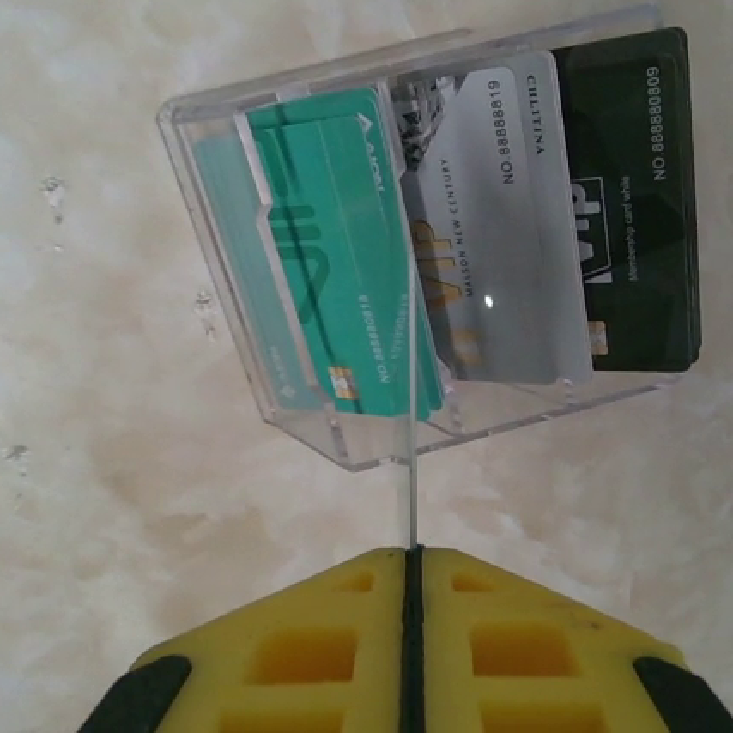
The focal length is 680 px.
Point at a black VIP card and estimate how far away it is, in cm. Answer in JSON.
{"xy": [622, 84], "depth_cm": 16.2}
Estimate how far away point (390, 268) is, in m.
0.173
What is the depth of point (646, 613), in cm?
32.6
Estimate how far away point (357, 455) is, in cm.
24.1
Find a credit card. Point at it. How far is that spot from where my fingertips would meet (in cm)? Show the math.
Where the fingertips would meet: at (415, 583), depth ≈ 9.3 cm
Credit card: at (481, 131), depth ≈ 16.4 cm
Ahead = object depth - fingertip depth = 16.4 - 9.3 = 7.1 cm
Right of the fingertips ≈ 1.7 cm
Down from the fingertips ≈ -8.3 cm
Total distance = sqrt(ahead^2 + right^2 + down^2) = sqrt(7.1^2 + 1.7^2 + (-8.3)^2) = 11.1 cm
